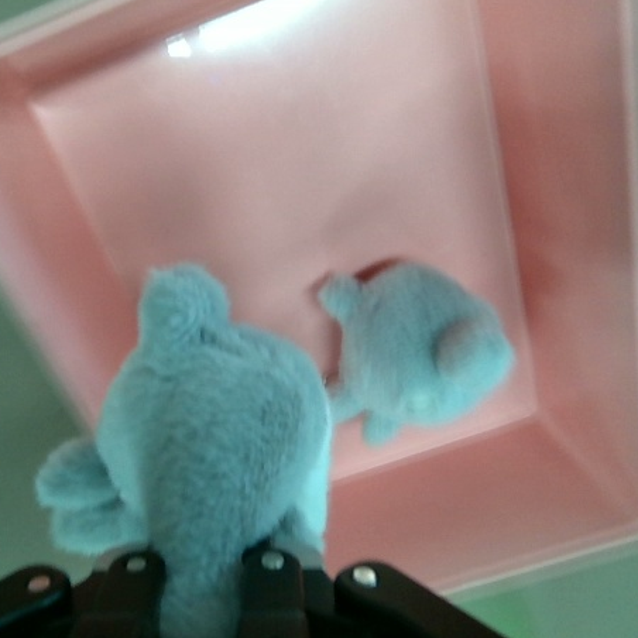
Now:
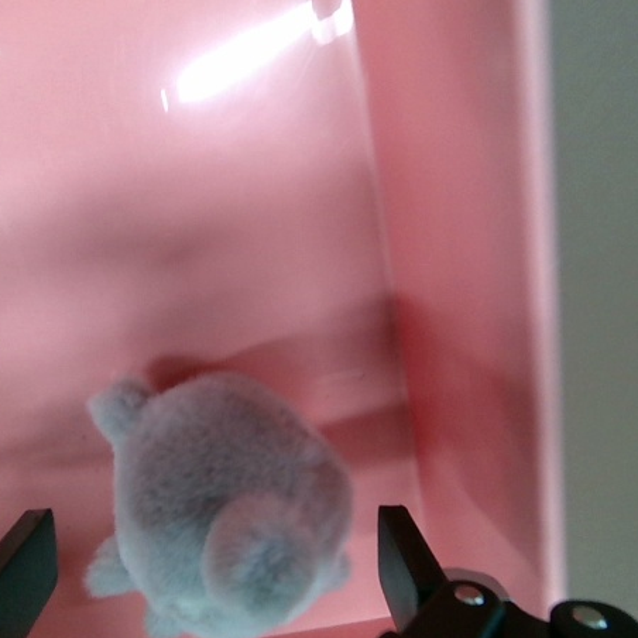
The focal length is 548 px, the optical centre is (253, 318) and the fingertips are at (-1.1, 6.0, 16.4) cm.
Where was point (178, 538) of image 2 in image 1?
[417, 357]
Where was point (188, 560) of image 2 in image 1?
[425, 368]
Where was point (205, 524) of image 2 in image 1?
[432, 345]
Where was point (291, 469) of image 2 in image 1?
[475, 309]
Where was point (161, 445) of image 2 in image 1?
[391, 308]
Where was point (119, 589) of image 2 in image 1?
[348, 414]
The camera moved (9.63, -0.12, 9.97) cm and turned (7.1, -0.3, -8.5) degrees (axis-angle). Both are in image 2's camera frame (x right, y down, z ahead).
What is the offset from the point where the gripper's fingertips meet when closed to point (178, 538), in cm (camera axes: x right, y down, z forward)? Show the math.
In image 1: (417, 357)
Lens distortion: small
With the camera's turn undone = (417, 357) rotated by (-7.1, 0.3, 8.5) degrees = (411, 451)
Parallax in x = 411 - 178 = 233 px
Pixels from centre = 411 - 253 = 158 px
Depth = (focal length · move right - pixels from centre · move ahead) / parallax = (548 · 9.63 - 158 · 9.97) / 233 = (5277.24 - 1575.26) / 233 = 3701.98 / 233 = 15.9 cm
Right of the camera = (x - centre x) · depth / focal length = (178 - 253) · 15.9 / 548 = -2.2 cm
Down from the camera = (y - centre y) · depth / focal length = (538 - 318) · 15.9 / 548 = 6.4 cm
Offset = (right, down, depth) - fingertips = (-2.2, 6.4, 15.9) - (-1.1, 6.0, 16.4) = (-1.1, 0.4, -0.5) cm
If I closed now, would that point be between the fingertips? yes
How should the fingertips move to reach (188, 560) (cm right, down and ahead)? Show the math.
In image 1: (425, 368)
Lens distortion: small
With the camera's turn undone = (425, 368) rotated by (-7.1, 0.3, 8.5) degrees = (417, 463)
Parallax in x = 417 - 188 = 229 px
Pixels from centre = 417 - 253 = 164 px
Depth = (focal length · move right - pixels from centre · move ahead) / parallax = (548 · 9.63 - 164 · 9.97) / 229 = (5277.24 - 1635.08) / 229 = 3642.16 / 229 = 15.9 cm
Right of the camera = (x - centre x) · depth / focal length = (188 - 253) · 15.9 / 548 = -1.9 cm
Down from the camera = (y - centre y) · depth / focal length = (560 - 318) · 15.9 / 548 = 7.0 cm
Offset = (right, down, depth) - fingertips = (-1.9, 7.0, 15.9) - (-1.1, 6.0, 16.4) = (-0.8, 1.0, -0.5) cm
If I closed now, would that point be between the fingertips? maybe
